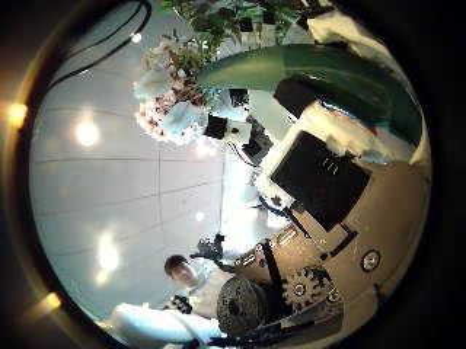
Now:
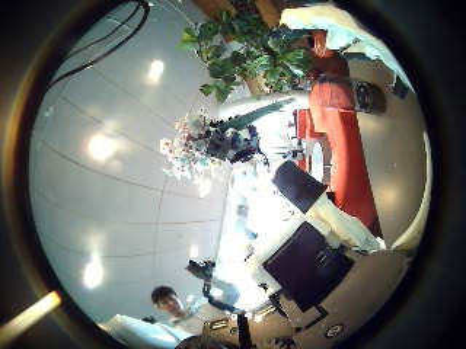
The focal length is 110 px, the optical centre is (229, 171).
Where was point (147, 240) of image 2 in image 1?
[153, 212]
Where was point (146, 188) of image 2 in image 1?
[141, 160]
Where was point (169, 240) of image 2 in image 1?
[174, 208]
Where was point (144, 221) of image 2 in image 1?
[146, 194]
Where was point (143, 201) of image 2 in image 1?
[141, 174]
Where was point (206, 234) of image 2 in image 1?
[208, 197]
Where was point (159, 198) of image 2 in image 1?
[156, 168]
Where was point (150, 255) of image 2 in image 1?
[158, 226]
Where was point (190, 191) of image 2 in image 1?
[187, 155]
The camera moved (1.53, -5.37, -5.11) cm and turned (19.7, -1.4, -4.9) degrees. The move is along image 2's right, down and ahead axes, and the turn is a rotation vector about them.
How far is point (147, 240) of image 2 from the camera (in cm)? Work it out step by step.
Same point in image 1: (153, 212)
Lens distortion: too large to triangulate
Depth ≈ 120.1 cm
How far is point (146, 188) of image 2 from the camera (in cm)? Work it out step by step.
Same point in image 1: (141, 160)
Lens distortion: too large to triangulate
Depth ≈ 126.8 cm
